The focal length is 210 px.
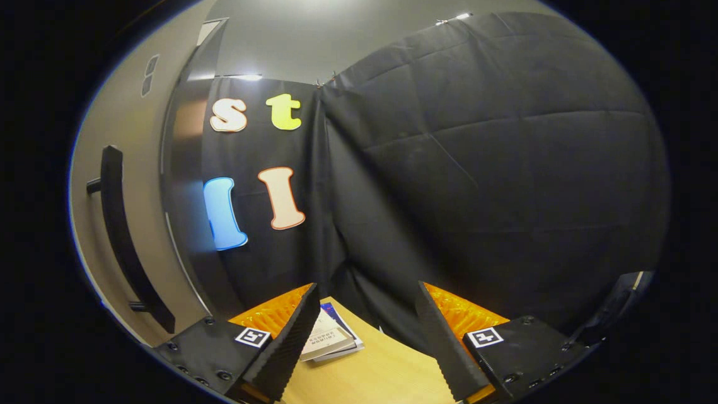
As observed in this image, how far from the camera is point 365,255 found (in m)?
0.877

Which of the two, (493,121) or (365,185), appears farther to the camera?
(365,185)

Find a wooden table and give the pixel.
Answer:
(374, 379)

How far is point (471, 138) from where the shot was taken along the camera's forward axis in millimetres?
481

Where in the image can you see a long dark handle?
(125, 234)

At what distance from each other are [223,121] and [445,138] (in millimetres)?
924

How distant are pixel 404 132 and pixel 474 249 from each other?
20.00 inches

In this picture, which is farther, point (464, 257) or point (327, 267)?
point (327, 267)

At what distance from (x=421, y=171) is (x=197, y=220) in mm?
673

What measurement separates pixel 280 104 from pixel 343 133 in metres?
0.427

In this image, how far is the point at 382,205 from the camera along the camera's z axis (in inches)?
31.65

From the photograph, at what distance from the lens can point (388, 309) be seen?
0.846 m

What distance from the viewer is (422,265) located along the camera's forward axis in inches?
27.62

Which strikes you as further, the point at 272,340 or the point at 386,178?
the point at 386,178

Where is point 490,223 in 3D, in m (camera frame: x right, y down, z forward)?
(0.373, 0.070, 0.480)

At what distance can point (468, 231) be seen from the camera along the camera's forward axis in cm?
53.6

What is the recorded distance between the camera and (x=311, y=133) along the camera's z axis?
1.043m

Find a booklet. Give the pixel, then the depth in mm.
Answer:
(329, 341), 399 mm

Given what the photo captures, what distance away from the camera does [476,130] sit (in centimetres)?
46.5

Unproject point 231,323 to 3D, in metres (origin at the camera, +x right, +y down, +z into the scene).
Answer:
(-0.065, 0.069, 0.067)
